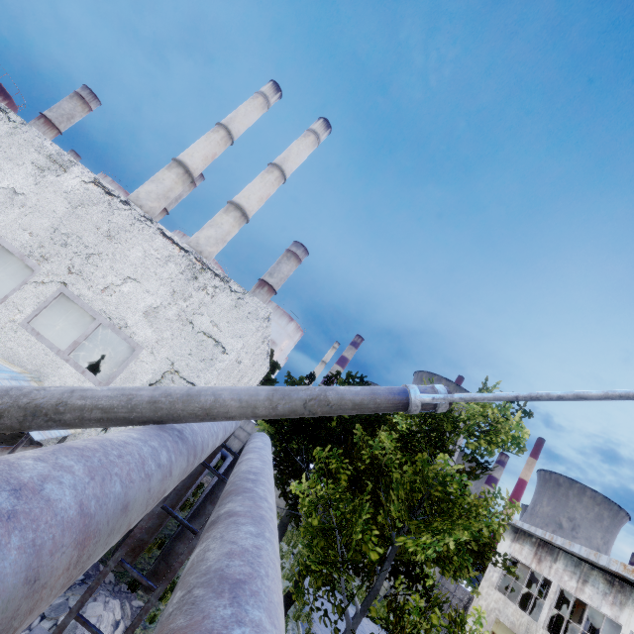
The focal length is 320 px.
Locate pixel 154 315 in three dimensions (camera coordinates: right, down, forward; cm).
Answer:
(-424, -4, 824)

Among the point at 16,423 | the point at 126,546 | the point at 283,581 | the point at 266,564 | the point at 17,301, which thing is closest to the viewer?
the point at 266,564

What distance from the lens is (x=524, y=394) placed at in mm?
2734

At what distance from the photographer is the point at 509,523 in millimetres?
25016

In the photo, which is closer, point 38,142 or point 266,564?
point 266,564

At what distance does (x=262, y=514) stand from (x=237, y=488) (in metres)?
0.64

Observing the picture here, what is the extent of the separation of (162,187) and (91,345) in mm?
20168

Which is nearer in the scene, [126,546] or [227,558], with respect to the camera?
[227,558]

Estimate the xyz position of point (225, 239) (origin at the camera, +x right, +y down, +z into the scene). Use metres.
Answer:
(-8.69, -7.38, 30.08)

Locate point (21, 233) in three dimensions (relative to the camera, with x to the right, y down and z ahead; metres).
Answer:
(-7.71, -2.18, 8.27)

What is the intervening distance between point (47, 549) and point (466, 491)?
27.3ft

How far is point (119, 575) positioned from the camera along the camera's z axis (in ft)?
28.7

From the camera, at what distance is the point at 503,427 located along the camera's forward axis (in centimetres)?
785

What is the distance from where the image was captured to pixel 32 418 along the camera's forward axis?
245 cm

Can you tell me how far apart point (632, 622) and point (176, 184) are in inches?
1696

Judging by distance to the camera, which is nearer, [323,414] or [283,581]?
[323,414]

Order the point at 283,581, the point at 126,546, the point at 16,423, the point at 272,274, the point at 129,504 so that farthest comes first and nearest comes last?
1. the point at 272,274
2. the point at 283,581
3. the point at 126,546
4. the point at 16,423
5. the point at 129,504

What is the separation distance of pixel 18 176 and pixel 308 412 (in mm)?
10966

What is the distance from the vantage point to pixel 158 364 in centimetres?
797

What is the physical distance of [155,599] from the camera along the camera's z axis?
5797mm

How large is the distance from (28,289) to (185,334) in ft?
13.1

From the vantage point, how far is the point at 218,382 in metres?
9.01

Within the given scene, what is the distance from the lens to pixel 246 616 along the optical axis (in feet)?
3.98
